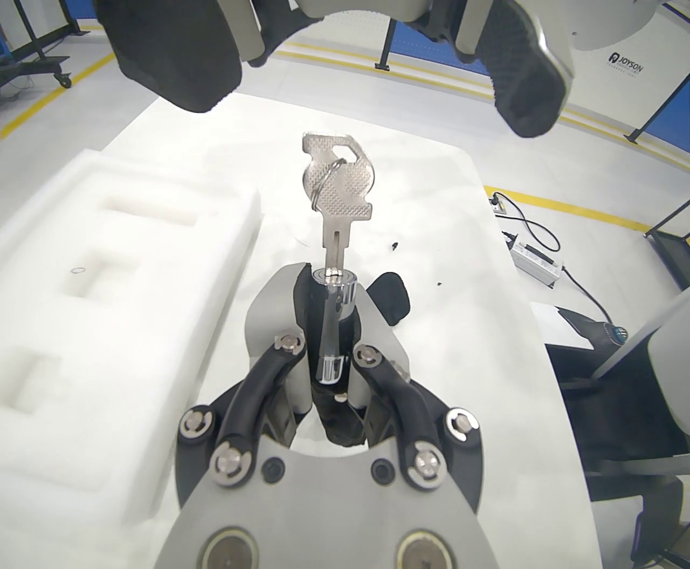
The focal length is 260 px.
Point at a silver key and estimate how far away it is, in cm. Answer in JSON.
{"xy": [336, 184], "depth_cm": 10.3}
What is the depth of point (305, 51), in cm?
231.5
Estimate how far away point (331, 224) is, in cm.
10.6
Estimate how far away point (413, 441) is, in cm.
6.3
